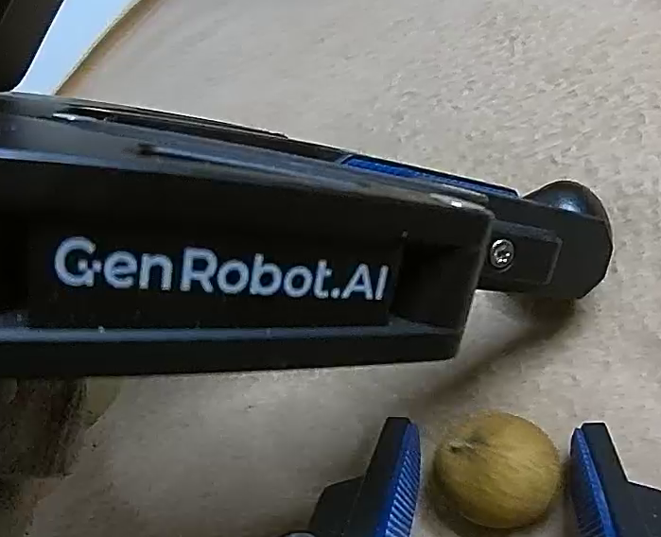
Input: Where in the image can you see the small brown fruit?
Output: x=497, y=471
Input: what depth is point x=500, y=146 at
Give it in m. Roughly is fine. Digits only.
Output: 0.17
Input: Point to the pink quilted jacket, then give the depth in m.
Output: no pink quilted jacket in this image
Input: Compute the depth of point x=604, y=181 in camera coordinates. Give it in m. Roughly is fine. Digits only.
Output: 0.14
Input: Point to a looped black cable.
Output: no looped black cable visible
